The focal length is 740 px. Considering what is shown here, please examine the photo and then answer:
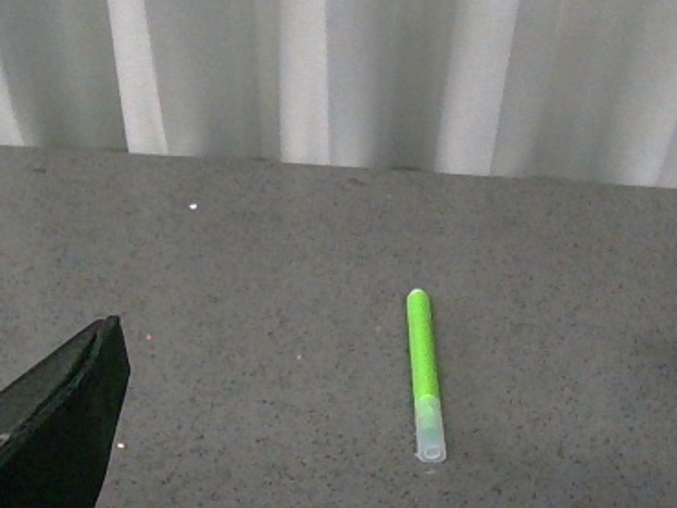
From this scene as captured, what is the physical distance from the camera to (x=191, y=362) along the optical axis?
0.47 meters

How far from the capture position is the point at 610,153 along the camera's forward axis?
0.68m

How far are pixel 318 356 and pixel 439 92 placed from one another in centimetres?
29.1

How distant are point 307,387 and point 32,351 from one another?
0.18 m

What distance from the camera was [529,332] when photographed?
50.2 centimetres

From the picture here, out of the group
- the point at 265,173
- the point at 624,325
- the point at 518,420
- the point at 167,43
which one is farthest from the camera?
the point at 265,173

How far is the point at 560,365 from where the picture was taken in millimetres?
478

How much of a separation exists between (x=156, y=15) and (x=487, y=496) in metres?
0.44

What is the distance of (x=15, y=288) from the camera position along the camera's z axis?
52.2 cm

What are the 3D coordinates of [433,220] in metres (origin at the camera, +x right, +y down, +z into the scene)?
(0.079, -0.028, 0.608)

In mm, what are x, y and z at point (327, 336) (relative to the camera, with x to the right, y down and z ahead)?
(-7, 54, 492)

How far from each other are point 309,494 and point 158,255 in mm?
237

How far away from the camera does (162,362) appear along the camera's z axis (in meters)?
0.47

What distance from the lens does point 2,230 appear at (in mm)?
579

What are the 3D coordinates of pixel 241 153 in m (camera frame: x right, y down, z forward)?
(-0.096, -0.100, 0.722)

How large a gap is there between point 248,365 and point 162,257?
13.4 cm

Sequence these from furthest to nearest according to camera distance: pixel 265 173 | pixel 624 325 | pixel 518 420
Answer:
pixel 265 173 > pixel 624 325 > pixel 518 420

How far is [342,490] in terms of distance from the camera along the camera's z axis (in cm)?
39.9

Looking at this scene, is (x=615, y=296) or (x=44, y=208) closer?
(x=615, y=296)

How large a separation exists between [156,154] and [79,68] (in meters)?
0.11

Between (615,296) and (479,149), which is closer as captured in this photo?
(615,296)

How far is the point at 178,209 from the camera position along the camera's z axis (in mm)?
610
